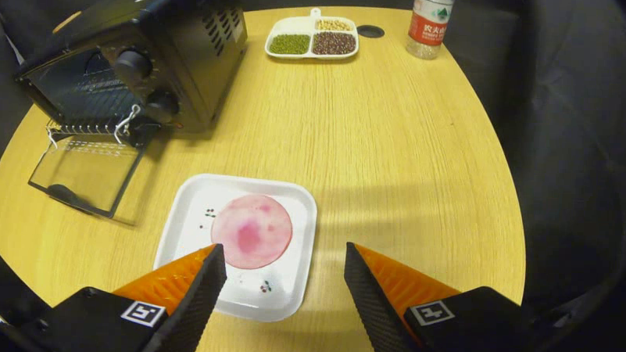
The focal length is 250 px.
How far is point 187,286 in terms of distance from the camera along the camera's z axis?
0.09 meters

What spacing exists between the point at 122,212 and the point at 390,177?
31.9 centimetres

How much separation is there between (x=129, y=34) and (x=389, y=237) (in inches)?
12.44

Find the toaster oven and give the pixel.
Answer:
(152, 48)

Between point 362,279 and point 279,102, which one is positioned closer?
point 362,279

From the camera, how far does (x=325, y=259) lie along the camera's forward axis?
0.704 ft

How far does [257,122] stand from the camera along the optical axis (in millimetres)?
298

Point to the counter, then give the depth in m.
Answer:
[394,133], 0.287 m

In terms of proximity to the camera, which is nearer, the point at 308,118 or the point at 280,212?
the point at 280,212

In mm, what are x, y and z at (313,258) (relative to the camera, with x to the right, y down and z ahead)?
(2, 85, 215)

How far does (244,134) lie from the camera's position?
289 millimetres

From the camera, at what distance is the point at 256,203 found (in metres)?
0.24

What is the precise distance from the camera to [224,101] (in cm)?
32.0

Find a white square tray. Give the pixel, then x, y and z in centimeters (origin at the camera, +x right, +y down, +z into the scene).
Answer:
[190,204], at (-13.0, 3.8, 24.6)

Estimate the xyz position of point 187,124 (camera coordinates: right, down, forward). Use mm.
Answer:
(-148, -67, 266)

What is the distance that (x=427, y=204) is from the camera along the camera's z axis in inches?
9.37

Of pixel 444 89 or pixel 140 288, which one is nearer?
pixel 140 288

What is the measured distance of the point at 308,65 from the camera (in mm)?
351

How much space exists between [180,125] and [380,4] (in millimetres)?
600

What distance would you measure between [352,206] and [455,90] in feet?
0.89

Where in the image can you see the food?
[252,231]

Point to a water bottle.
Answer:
[431, 6]
